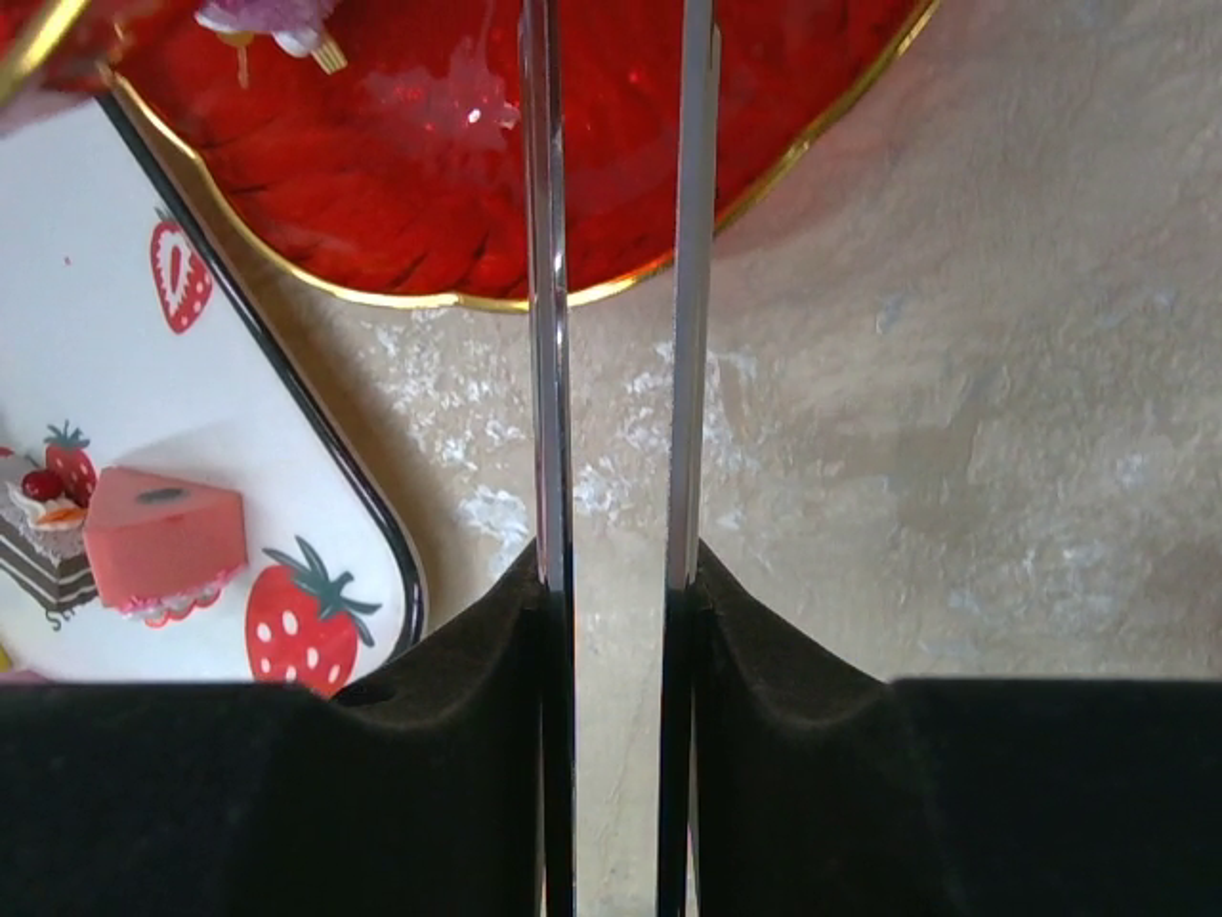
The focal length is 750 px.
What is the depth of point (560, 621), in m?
0.11
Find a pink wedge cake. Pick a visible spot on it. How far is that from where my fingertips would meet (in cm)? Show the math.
Where the fingertips would meet: at (617, 548), depth ≈ 15.0 cm
Pink wedge cake: at (163, 541), depth ≈ 25.4 cm
Forward = object depth - fingertip depth = 25.4 - 15.0 = 10.4 cm
Right of the fingertips ≈ -15.6 cm
Down from the fingertips ≈ 0.9 cm
Straight-line distance = √(forward² + right² + down²) = √(10.4² + (-15.6)² + 0.9²) = 18.8 cm
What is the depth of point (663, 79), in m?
0.18
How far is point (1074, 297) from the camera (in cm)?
16.2
